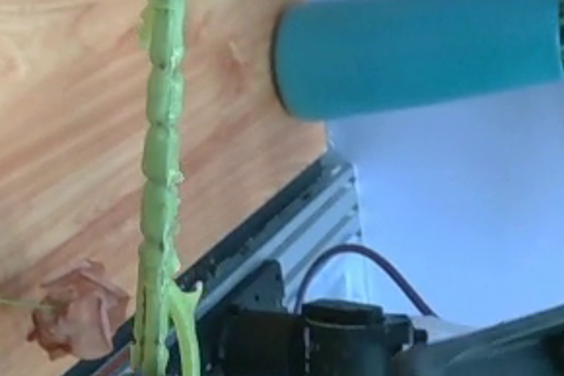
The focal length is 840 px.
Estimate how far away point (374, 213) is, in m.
0.88
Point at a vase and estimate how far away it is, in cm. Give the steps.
Location: (428, 45)
Opposite edges: (272, 65), (560, 35)
Size in pixels = sqrt((560 - 272)^2 + (65 - 35)^2) = 290 px
True size ≈ 21.4 cm
Distance = focal length * true size / size in pixels = 840 * 21.4 / 290 = 62.0 cm
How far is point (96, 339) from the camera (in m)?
0.41
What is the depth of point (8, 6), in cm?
42.9
